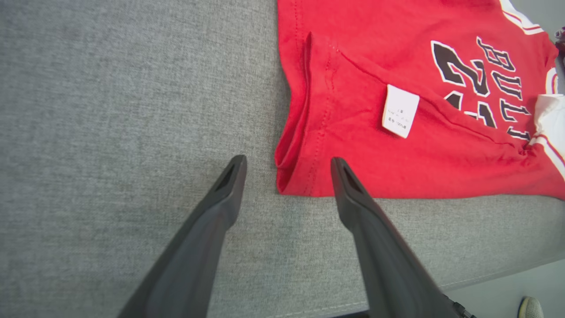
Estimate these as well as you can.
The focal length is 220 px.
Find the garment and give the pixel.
column 397, row 168
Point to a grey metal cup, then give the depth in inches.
not in this picture
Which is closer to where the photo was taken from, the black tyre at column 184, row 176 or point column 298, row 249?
not found
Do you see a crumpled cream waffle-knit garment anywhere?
no
